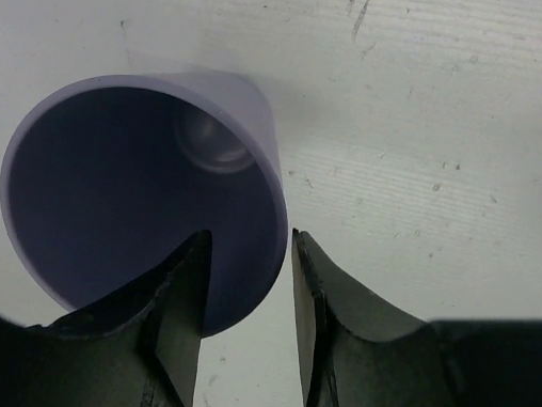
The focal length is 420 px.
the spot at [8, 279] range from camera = 30 centimetres
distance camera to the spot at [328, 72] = 22 centimetres
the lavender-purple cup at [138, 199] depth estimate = 19 centimetres
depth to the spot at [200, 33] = 22 centimetres
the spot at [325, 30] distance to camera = 21 centimetres
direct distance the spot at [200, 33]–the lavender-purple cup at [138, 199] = 10 centimetres
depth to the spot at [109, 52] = 23 centimetres
